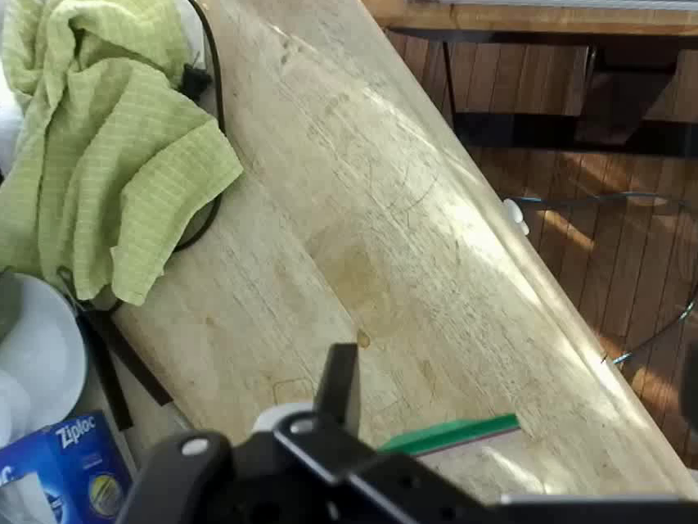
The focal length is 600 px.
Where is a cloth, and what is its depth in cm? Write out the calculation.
Location: (125, 161)
Edge pixels: (22, 130), (241, 167)
Span in pixels = sqrt((241 - 22)^2 + (167 - 130)^2) = 222 px
Real span ≈ 19.9 cm
Depth = focal length * real span / span in pixels = 600 * 19.9 / 222 = 53.8 cm
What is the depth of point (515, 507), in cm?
9.5
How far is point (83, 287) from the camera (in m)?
0.612
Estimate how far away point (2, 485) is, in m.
0.572
